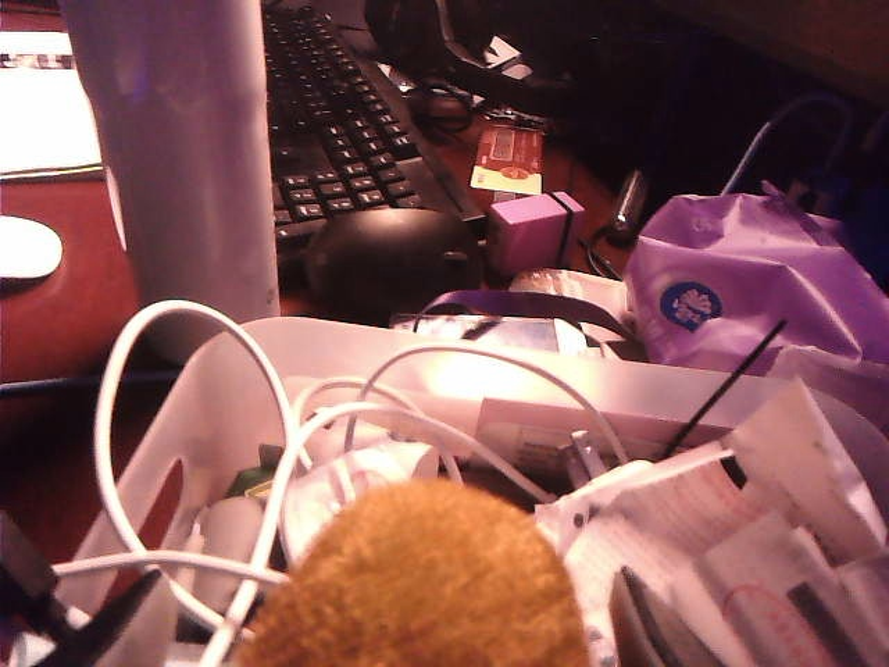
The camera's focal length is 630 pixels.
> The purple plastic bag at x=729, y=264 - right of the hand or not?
yes
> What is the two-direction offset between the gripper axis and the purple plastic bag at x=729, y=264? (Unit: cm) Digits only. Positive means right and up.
12.7, -4.0
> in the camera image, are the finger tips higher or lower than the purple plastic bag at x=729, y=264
lower
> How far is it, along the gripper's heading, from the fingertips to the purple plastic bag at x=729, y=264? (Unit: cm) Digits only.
19.5
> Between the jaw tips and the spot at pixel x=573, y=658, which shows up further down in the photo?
the spot at pixel x=573, y=658
